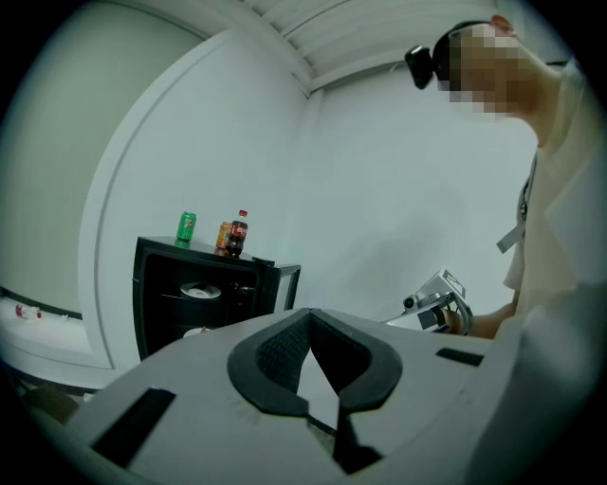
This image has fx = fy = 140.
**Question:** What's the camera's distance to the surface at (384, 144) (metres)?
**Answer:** I'd estimate 0.68 metres.

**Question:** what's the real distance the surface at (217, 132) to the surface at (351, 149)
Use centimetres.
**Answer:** Close to 80 centimetres.

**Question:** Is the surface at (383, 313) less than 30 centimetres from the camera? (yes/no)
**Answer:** No

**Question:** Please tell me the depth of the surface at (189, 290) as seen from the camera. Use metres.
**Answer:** The camera is 0.41 metres from the surface at (189, 290).

